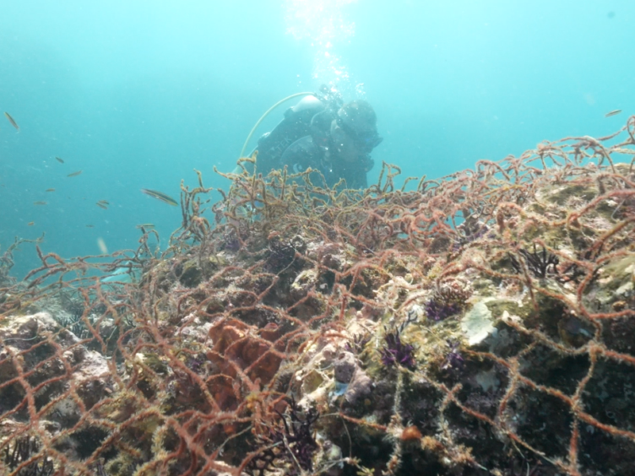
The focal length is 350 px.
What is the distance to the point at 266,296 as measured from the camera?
4.31 m

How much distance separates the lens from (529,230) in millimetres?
2513

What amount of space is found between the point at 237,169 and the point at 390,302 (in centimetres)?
837

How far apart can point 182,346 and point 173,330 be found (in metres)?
0.19

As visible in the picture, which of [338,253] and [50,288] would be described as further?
[50,288]

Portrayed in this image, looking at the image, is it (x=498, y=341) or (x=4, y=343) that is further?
(x=4, y=343)

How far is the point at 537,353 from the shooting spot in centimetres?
175

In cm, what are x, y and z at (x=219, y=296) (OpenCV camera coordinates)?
(-108, 67, 410)

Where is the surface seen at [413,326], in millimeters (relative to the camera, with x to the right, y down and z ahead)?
(620, 563, 2143)

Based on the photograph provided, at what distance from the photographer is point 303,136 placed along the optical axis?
13738 mm

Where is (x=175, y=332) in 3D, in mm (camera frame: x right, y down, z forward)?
(-1419, 959, 3733)

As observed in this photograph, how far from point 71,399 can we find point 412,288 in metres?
3.39

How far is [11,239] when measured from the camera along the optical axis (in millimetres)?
43776

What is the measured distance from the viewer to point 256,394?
212 centimetres

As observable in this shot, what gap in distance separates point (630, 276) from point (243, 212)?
21.3 feet

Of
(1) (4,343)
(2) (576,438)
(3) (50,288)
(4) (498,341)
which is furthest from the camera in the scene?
(3) (50,288)

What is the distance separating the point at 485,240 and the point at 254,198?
3.52 metres

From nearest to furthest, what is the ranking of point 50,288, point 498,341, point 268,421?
1. point 498,341
2. point 268,421
3. point 50,288

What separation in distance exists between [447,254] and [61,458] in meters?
2.73

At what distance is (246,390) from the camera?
2768 millimetres

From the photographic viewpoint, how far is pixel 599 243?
187 centimetres

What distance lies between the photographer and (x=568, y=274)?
6.56 feet
